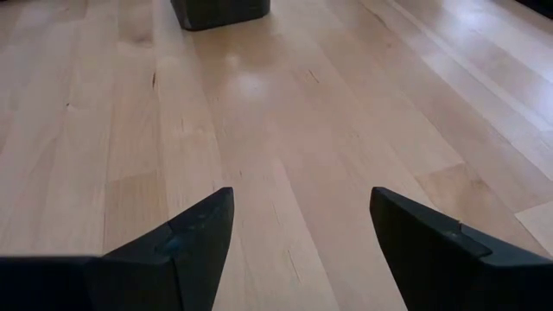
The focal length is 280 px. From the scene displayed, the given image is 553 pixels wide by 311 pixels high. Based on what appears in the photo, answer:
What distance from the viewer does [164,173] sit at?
22.8cm

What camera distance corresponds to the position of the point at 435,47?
1.038ft

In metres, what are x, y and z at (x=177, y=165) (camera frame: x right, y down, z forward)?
(-0.080, 0.008, 0.232)

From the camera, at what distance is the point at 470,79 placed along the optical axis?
283mm

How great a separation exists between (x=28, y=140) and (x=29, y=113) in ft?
0.13

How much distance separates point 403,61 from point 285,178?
19.7 centimetres

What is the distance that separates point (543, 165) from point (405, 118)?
10.7cm

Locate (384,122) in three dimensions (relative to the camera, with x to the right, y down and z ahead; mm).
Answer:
(101, -31, 252)

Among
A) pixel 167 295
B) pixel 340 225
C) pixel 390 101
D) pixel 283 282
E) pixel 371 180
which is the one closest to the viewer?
pixel 167 295

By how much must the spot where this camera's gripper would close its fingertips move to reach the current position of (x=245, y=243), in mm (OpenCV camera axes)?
(-29, 41, 82)

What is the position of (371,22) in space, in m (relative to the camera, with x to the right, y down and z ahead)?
(0.125, -0.171, 0.355)

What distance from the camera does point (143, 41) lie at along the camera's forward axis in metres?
0.35

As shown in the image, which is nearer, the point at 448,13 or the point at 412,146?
the point at 412,146

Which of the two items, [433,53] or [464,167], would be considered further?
[433,53]

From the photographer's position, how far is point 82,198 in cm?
21.7

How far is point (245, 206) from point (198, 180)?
0.05m

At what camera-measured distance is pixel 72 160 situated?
240 millimetres

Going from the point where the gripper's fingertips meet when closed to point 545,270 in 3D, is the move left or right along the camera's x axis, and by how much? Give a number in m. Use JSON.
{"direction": "right", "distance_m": 0.034}

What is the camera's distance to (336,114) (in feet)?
0.85

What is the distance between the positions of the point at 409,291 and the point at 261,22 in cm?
36.2

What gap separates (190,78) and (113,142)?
10.4cm

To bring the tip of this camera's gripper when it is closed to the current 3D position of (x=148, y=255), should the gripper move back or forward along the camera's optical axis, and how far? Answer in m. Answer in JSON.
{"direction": "back", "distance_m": 0.050}

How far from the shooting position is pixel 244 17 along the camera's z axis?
1.203ft

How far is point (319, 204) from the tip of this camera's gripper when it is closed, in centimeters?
10.1

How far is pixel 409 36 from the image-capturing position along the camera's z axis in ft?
1.09

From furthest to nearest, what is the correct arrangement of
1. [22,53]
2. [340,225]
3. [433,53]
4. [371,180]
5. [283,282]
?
[22,53], [433,53], [371,180], [340,225], [283,282]

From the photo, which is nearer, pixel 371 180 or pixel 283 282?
pixel 283 282
